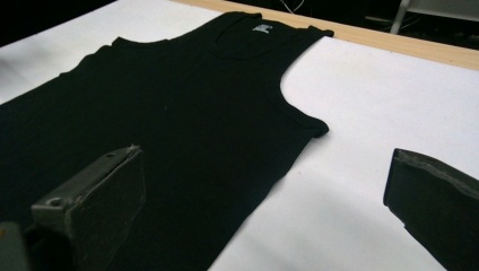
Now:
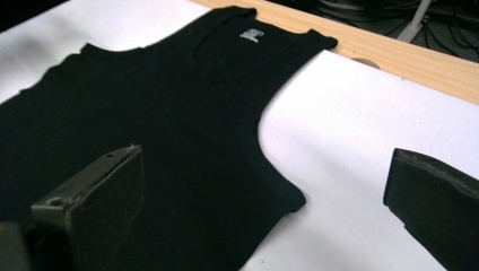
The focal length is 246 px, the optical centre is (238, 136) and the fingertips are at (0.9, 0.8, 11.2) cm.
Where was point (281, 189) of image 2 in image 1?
[307, 121]
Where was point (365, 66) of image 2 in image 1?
[359, 45]
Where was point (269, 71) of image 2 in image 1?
[282, 51]
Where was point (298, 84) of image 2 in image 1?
[308, 58]
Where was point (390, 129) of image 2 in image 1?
[386, 83]
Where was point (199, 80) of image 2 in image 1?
[223, 59]
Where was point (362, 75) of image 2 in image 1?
[357, 50]
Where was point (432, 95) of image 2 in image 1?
[415, 61]
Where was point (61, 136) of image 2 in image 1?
[104, 102]
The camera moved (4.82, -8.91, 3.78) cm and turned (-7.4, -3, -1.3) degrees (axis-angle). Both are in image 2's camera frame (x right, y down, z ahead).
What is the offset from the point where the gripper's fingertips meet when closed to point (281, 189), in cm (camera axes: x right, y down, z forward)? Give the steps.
Same point in image 1: (307, 121)
Lens distortion: small
Without the rotation = (307, 121) rotated by (7.4, 3, 1.3) degrees = (323, 90)
Disparity in y = 90 - 189 = -99 px
Pixels from centre = 90 - 136 = -46 px
Depth = (focal length × move down - pixels from centre × move ahead) / disparity = (246 × (-8.91) - (-46) × 3.78) / (-99) = (-2191.86 - (-173.88)) / (-99) = -2017.98 / (-99) = 20.4 cm
Right of the camera = (x - centre x) × depth / focal length = (281 - 238) × 20.4 / 246 = 3.6 cm
Down from the camera = (y - centre y) × depth / focal length = (189 - 136) × 20.4 / 246 = 4.4 cm
Offset = (right, down, depth) - fingertips = (3.6, 4.4, 20.4) - (0.9, 0.8, 11.2) = (2.7, 3.6, 9.2) cm
If I closed now, would that point be between the fingertips? no
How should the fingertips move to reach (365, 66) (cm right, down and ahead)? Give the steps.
Same point in image 1: (359, 45)
Lens distortion: small
Without the rotation = (359, 45) rotated by (7.4, 3, 1.3) degrees = (386, 7)
Disparity in y = 7 - 66 = -59 px
Pixels from centre = 7 - 136 = -129 px
Depth = (focal length × move down - pixels from centre × move ahead) / disparity = (246 × (-8.91) - (-129) × 3.78) / (-59) = (-2191.86 - (-487.62)) / (-59) = -1704.24 / (-59) = 28.9 cm
Right of the camera ≈ 15.1 cm
Down from the camera ≈ -8.3 cm
Offset = (right, down, depth) - fingertips = (15.1, -8.3, 28.9) - (0.9, 0.8, 11.2) = (14.2, -9.1, 17.7) cm
If I closed now, would that point be between the fingertips? no
